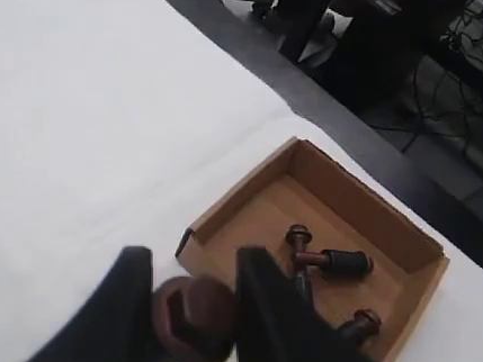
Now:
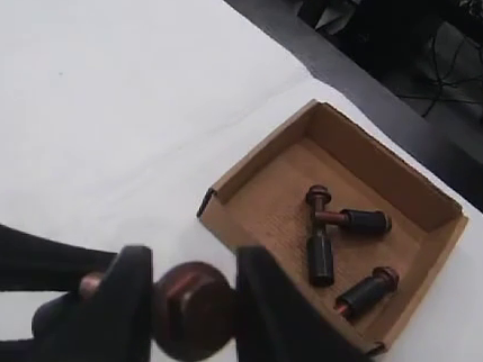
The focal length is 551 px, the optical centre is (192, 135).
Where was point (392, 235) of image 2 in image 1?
[373, 276]
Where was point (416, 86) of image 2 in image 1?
[398, 118]
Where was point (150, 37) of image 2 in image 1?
[131, 72]
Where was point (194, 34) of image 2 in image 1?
[175, 69]
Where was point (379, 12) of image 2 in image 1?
[361, 47]
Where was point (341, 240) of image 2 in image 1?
[322, 281]
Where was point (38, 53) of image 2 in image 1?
[16, 87]
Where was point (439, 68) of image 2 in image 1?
[420, 101]
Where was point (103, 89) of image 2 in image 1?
[81, 124]
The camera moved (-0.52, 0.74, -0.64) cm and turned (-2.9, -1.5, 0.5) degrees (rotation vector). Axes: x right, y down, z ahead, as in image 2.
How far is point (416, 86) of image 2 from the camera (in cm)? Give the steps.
In image 1: (398, 118)
Lens distortion: small
Corrected for the turn = (398, 118) rotated by (2.9, 1.5, -0.5) degrees = (415, 88)
Shift in y = 88 - 86 = 2 px, too small to triangulate
Estimated depth ≈ 182.6 cm
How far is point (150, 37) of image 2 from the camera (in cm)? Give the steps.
In image 1: (131, 72)
Lens distortion: small
Corrected for the turn = (131, 72) rotated by (2.9, 1.5, -0.5) degrees = (145, 44)
Shift in y = 44 - 37 = 7 px, too small to triangulate
Estimated depth ≈ 53.9 cm
